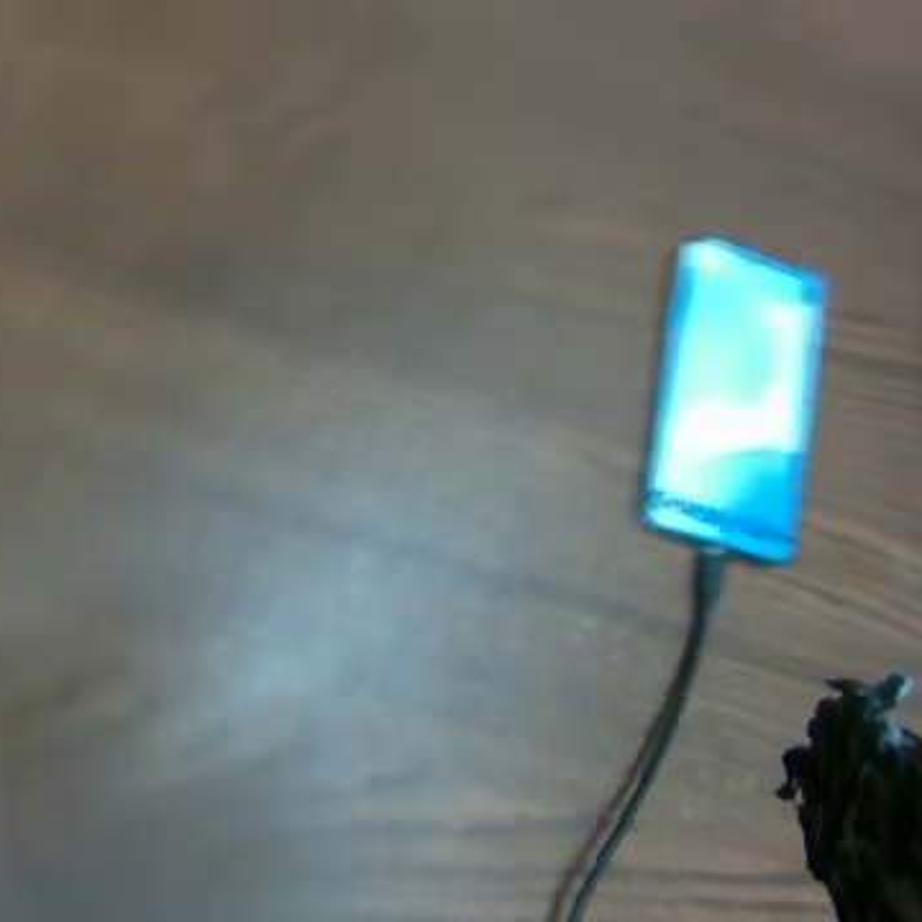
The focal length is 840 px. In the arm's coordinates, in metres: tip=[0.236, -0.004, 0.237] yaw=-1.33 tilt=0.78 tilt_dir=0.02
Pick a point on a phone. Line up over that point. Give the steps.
Phone: pixel (723, 498)
Where the gripper would land: (215, 729)
Error right in the picture ~ 0.228 m
Error up in the picture ~ 0.104 m
Picture right, in the arm's axes = (cos(yaw), sin(yaw)) = (cos(-1.33), sin(-1.33)) = (0.238, -0.971)
Picture up, in the arm's axes = (-sin(yaw), cos(yaw)) = (0.971, 0.238)
Move = error right * picture right + error up * picture up = 0.228 * (0.238, -0.971) + 0.104 * (0.971, 0.238) = (0.155, -0.197) m
Goal = tip + move = (0.236, -0.004) + (0.155, -0.197) = (0.391, -0.201) m
Length of the move = sqrt(0.155**2 + (-0.197)**2) = 0.251 m
Lined up already (within 0.02 m)? 0.251 >= 0.02, so no
